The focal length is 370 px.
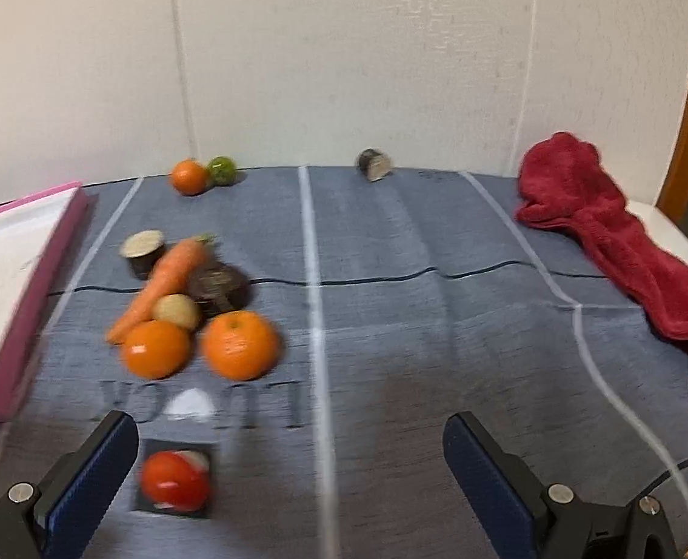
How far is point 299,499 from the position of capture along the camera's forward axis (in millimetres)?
149

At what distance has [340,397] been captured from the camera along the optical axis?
19.4cm

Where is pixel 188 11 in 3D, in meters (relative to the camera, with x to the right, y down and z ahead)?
(-0.146, -0.281, 0.285)

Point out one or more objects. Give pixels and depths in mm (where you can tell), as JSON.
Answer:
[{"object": "red towel", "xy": [661, 268]}, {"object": "small pale fruit", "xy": [175, 311], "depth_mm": 206}, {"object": "carrot", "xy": [161, 282], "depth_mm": 226}, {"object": "red tomato", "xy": [175, 480], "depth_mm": 128}, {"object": "green fruit", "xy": [221, 170], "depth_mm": 362}]

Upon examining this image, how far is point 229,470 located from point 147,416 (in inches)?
2.23

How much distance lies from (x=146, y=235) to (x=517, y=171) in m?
0.444

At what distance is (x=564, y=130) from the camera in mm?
411

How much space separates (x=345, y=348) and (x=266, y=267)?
9.4 centimetres

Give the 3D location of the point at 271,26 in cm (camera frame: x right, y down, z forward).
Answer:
(-6.4, -26.0, 31.2)

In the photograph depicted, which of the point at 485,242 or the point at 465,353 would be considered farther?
the point at 485,242

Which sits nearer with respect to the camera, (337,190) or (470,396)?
(470,396)

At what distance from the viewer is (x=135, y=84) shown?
1.062ft

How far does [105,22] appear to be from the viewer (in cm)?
26.7

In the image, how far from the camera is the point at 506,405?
7.50 inches

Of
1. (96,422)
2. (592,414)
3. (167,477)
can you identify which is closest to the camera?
(167,477)

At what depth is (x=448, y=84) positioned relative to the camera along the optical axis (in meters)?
0.371

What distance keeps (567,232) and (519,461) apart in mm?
341

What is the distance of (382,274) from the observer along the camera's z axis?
0.274 m
